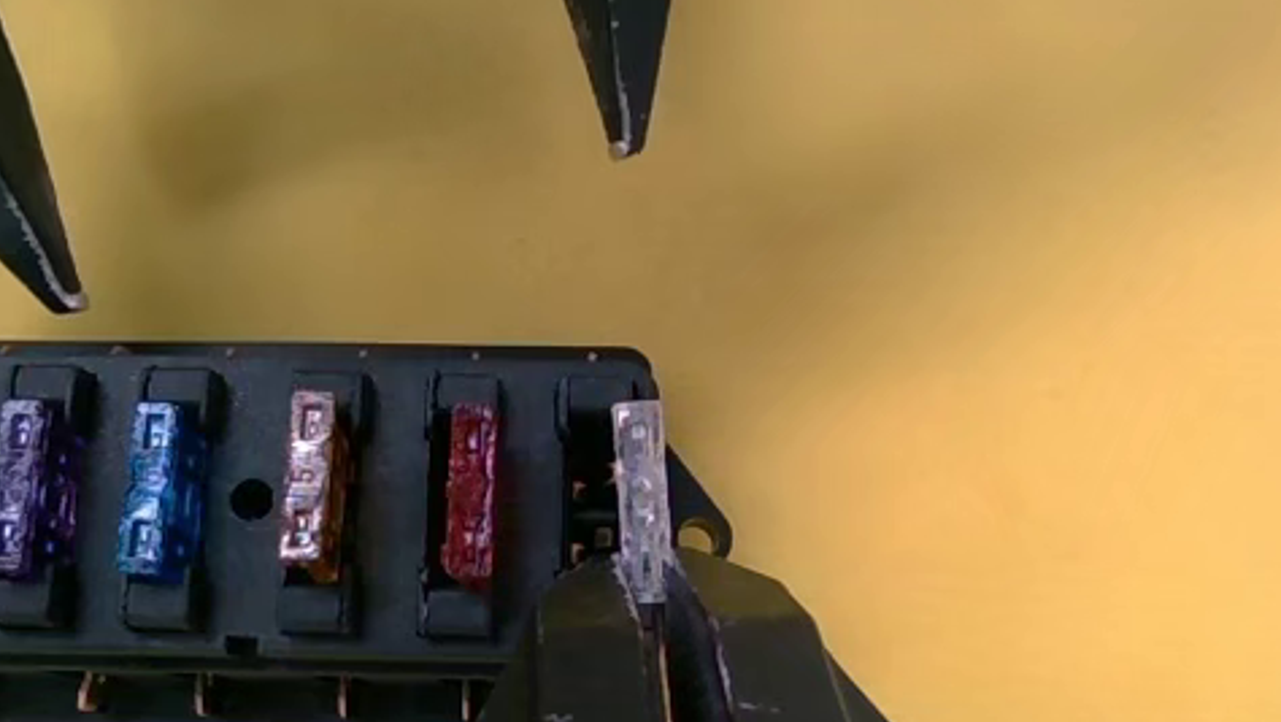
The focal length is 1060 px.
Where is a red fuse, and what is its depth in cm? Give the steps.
Pixel: (471, 498)
Edge pixels: (466, 587), (474, 403)
Span in the image = √((474 - 466)² + (587 - 403)²) = 184 px
Physical span ≈ 2.0 cm
Distance = focal length · physical span / span in the image = 1060 · 2.0 / 184 = 11.5 cm
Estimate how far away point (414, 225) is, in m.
0.154
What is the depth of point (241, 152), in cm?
15.6
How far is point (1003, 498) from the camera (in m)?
0.148
